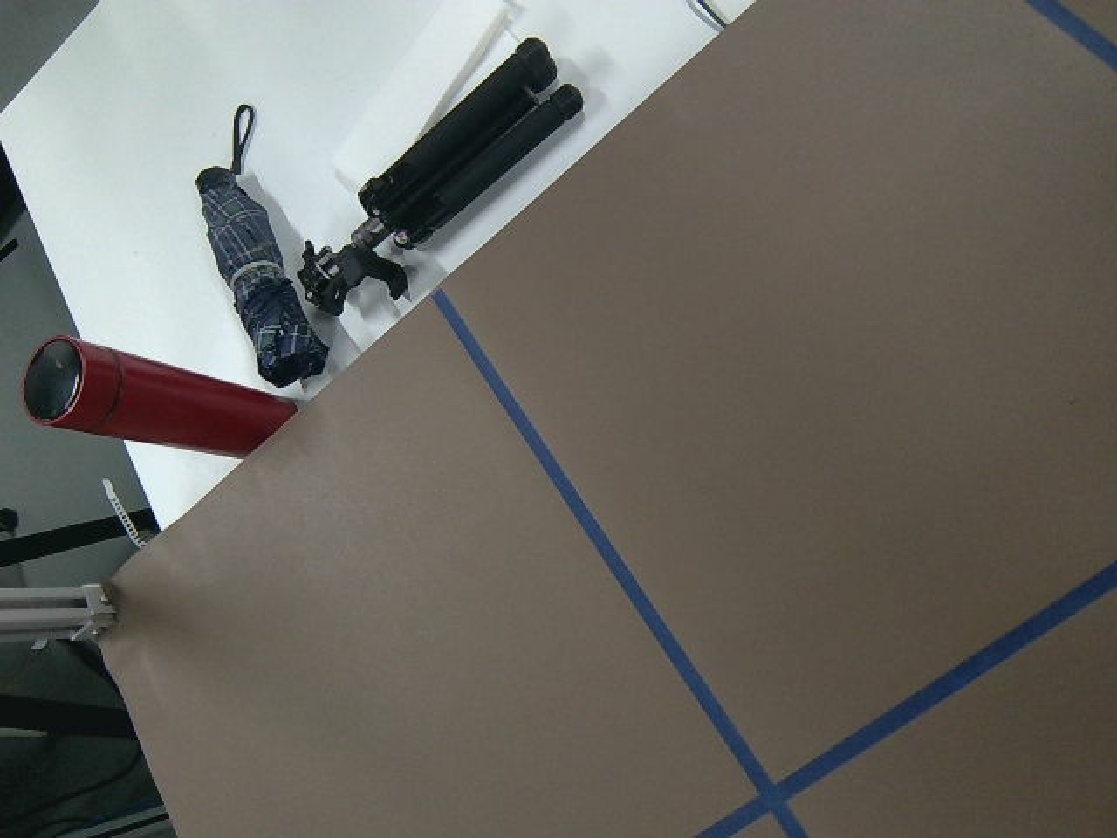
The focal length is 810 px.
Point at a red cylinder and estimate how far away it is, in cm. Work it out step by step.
Location: (149, 402)
Endpoints: (146, 441), (167, 366)
Span in the image = sqrt((167 - 146)**2 + (441 - 366)**2) = 78 px
Physical span ~ 6.0 cm
Depth = focal length * physical span / span in the image = 810 * 6.0 / 78 = 62.3 cm
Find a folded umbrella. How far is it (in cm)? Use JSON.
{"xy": [269, 288], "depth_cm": 73.6}
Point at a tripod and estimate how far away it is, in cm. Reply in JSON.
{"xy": [454, 166], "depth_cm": 69.1}
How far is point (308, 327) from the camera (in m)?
0.740
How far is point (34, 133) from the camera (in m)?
0.992
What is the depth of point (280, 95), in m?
0.837
